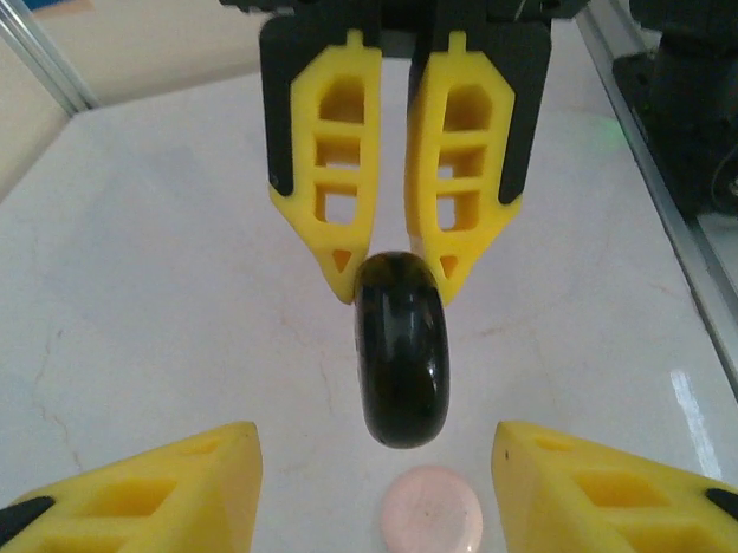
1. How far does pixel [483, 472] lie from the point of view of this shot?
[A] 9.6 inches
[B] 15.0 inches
[A] 9.6 inches
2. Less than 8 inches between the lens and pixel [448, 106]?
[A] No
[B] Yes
[B] Yes
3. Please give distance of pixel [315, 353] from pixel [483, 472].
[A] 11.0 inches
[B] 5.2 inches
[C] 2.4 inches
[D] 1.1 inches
[B] 5.2 inches
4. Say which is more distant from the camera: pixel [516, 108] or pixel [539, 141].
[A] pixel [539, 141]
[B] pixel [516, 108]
[A] pixel [539, 141]
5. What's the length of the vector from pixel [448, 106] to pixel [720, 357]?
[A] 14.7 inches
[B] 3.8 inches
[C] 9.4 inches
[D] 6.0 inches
[C] 9.4 inches
